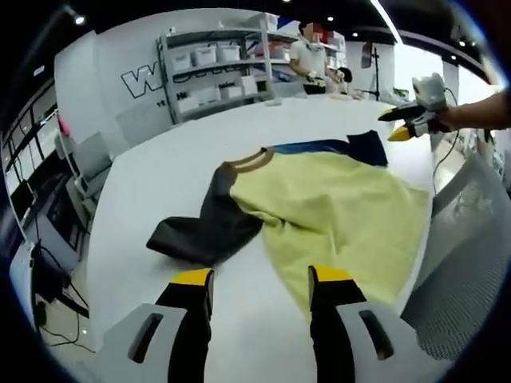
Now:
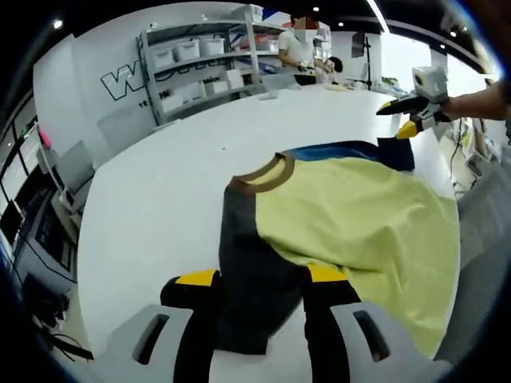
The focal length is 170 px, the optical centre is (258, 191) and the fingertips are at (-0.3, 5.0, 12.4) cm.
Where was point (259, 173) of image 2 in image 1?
[245, 160]
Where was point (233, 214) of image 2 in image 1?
[216, 184]
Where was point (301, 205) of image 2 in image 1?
[268, 181]
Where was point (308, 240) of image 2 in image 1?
[264, 201]
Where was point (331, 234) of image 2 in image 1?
[282, 199]
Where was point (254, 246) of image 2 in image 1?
[224, 202]
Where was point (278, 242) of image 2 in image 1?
[242, 200]
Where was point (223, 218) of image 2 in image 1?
[210, 185]
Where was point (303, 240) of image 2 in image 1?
[259, 200]
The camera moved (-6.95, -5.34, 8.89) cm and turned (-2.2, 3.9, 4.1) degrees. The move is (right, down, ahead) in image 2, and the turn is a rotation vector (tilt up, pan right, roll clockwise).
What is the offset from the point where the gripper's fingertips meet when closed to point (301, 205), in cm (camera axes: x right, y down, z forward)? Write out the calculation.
Match in image 1: (268, 181)
Lens distortion: small
With the camera's turn undone = (268, 181) rotated by (2.2, -3.9, -4.1) degrees = (255, 174)
Disparity in x = 255 − 301 = -46 px
Pixels from centre = 255 − 258 = -3 px
Depth = (focal length × move right − pixels from centre × move ahead) / disparity = (170 × (-6.95) − (-3) × 8.89) / (-46) = (-1181.5 − (-26.67)) / (-46) = -1154.83 / (-46) = 25.1 cm
Right of the camera = (x − centre x) × depth / focal length = (301 − 258) × 25.1 / 170 = 6.3 cm
Down from the camera = (y − centre y) × depth / focal length = (205 − 191) × 25.1 / 170 = 2.1 cm
From the fingertips = (right, down, depth) − fingertips = (6.3, 2.1, 25.1) − (-0.3, 5.0, 12.4) = (6.6, -2.9, 12.7) cm
Is that point where the fingertips would close? no
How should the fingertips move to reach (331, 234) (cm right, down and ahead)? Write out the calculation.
Match in image 1: (282, 199)
Lens distortion: too large to triangulate
Depth ≈ 18.7 cm
Right of the camera ≈ 8.8 cm
Down from the camera ≈ 5.3 cm
From the fingertips = (right, down, depth) − fingertips = (8.8, 5.3, 18.7) − (-0.3, 5.0, 12.4) = (9.1, 0.3, 6.3) cm
Is that point where the fingertips would close? no
